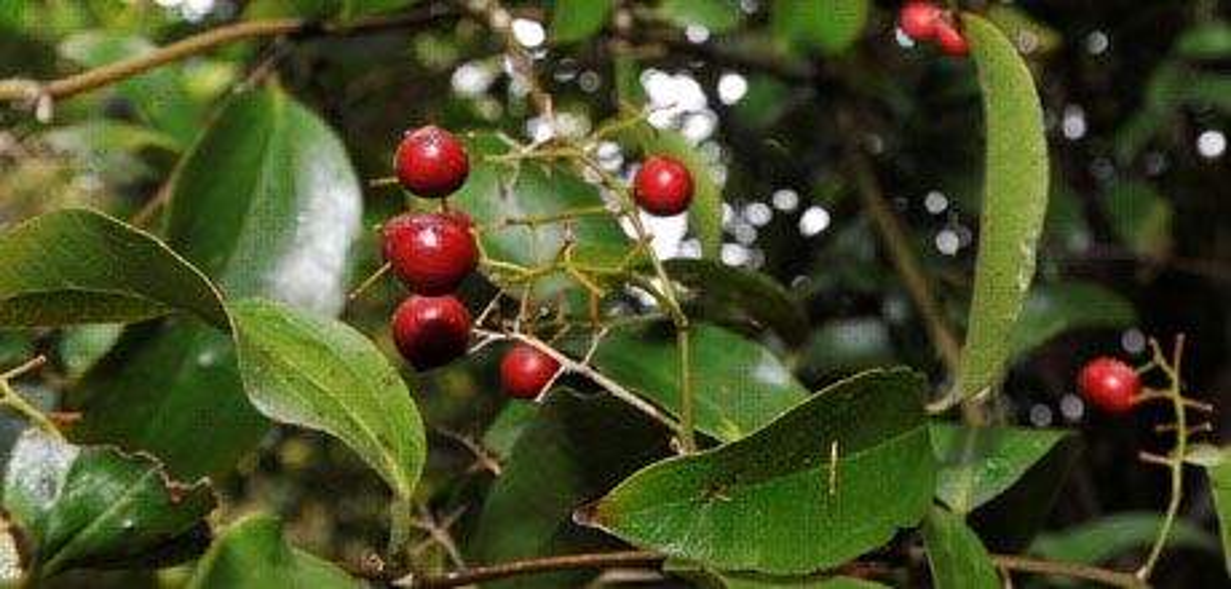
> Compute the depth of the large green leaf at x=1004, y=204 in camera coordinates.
21 cm
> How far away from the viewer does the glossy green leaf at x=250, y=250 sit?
24 cm
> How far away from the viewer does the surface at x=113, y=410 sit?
22 cm
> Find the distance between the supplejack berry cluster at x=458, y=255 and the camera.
19 cm
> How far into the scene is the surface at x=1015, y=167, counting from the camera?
20 cm
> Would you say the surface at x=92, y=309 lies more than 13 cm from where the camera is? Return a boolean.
true
